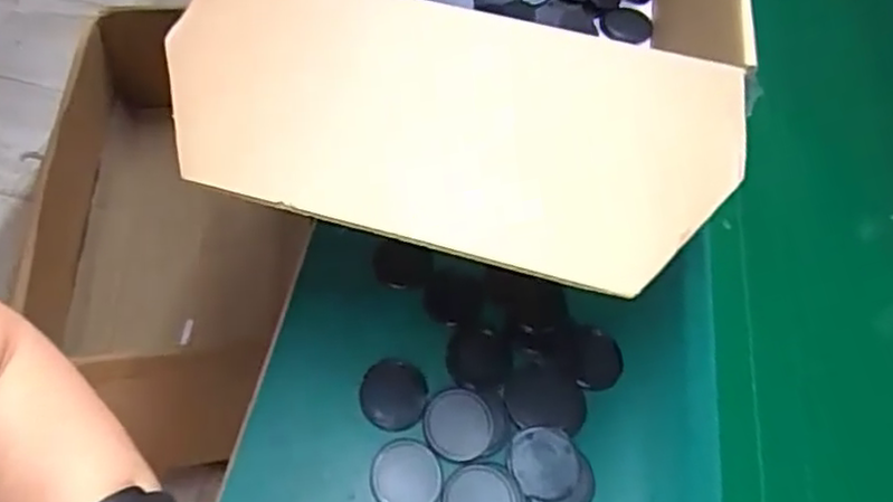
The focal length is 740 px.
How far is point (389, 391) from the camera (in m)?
0.56
